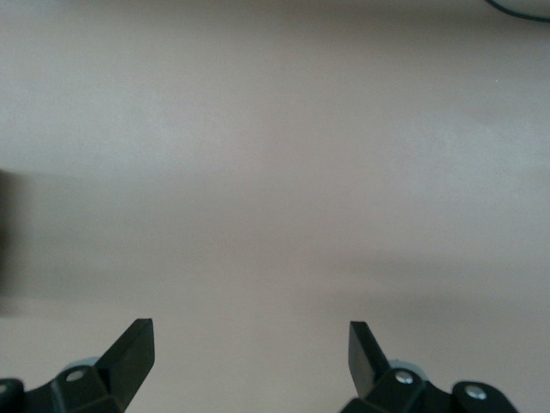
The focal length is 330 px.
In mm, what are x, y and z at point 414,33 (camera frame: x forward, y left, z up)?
(541, -226, 287)

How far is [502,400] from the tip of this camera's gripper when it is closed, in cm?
10.3

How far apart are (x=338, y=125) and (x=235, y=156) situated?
18.0cm

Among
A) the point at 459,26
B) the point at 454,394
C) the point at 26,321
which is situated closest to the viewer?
the point at 454,394

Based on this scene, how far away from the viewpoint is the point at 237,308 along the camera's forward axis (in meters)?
0.58

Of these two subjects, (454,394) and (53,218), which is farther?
(53,218)

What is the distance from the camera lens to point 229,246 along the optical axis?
0.57 m

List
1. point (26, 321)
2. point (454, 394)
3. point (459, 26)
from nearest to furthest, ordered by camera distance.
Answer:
point (454, 394)
point (459, 26)
point (26, 321)

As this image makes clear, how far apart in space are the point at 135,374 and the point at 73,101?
0.57 m

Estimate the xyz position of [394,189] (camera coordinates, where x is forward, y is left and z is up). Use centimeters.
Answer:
(55.9, -19.6, 3.0)

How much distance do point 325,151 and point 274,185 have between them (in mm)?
102

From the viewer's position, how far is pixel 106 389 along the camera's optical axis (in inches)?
4.40

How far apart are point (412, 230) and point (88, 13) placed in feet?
2.13

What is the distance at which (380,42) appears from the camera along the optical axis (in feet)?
1.78

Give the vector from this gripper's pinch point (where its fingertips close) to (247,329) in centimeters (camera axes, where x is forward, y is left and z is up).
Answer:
(41.4, 4.2, -15.3)

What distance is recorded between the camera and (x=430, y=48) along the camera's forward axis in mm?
542

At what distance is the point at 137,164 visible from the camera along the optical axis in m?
0.56

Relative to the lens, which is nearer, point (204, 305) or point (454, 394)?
point (454, 394)

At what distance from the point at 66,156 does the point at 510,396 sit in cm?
86.9

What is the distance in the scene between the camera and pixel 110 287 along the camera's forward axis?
57.9 cm

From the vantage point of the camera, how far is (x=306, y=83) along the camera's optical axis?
0.55m

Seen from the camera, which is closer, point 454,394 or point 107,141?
point 454,394

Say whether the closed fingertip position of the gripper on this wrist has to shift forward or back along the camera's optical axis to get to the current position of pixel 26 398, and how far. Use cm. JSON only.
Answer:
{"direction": "back", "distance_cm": 6.1}

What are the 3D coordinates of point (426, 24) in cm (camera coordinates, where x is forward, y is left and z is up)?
(54.0, -24.5, 30.0)

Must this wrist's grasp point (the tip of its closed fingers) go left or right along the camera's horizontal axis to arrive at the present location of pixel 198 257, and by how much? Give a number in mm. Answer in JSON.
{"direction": "left", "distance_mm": 125}

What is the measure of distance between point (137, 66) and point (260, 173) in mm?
272

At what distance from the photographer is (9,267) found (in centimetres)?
58.4
